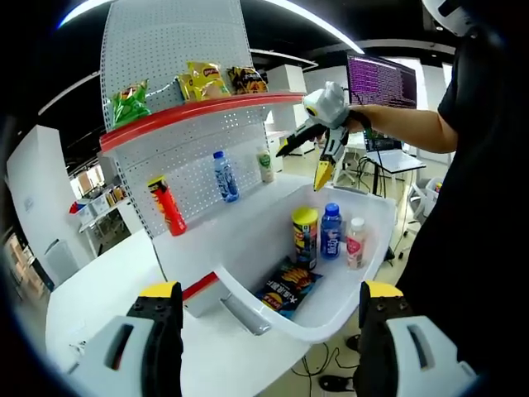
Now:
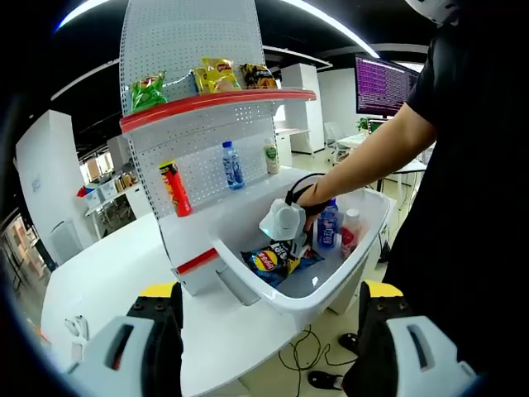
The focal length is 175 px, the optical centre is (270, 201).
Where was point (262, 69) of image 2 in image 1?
[250, 71]
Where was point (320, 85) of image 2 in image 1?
[306, 86]
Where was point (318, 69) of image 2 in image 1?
[304, 70]
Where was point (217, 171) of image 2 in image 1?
[210, 183]
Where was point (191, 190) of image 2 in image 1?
[183, 205]
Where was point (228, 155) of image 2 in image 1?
[220, 166]
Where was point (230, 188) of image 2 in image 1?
[224, 201]
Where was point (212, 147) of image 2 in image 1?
[203, 158]
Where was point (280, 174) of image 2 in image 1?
[276, 183]
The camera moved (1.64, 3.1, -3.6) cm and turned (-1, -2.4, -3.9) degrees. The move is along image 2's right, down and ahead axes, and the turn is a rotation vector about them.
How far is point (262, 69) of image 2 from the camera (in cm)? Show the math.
In image 1: (250, 71)
Lens distortion: too large to triangulate
Depth by eye: about 62.0 cm
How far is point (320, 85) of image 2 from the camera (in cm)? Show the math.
In image 1: (306, 86)
Lens distortion: too large to triangulate
Depth by eye: about 426.5 cm
